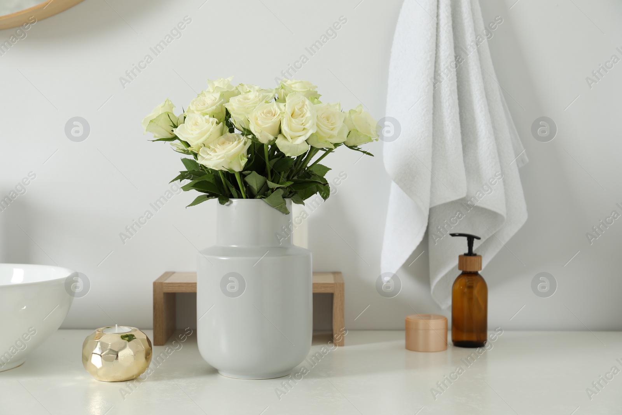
| estimated depth of the spot at pixel (462,140) | 1.192 m. |
| estimated depth of the faceted gold candle holder located at (116,353) | 0.953 m. |
| estimated depth of the amber glass soap dispenser located at (469,300) | 1.130 m. |
| estimated depth of the wooden lid jar | 1.104 m. |
| estimated depth of the bouquet of white roses | 0.947 m. |
